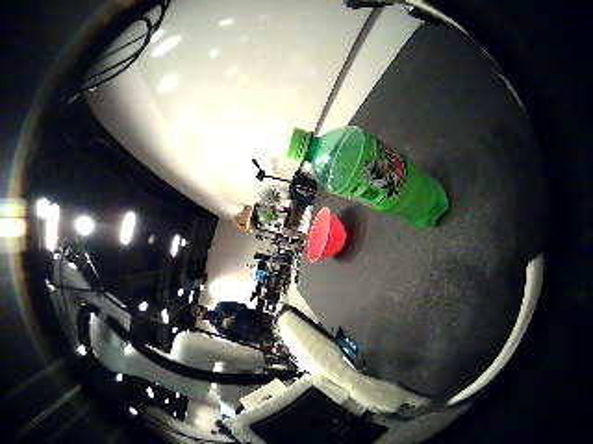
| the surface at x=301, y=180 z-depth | 1.30 m |
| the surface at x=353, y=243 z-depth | 0.37 m |
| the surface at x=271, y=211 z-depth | 1.60 m |
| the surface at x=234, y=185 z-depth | 2.00 m |
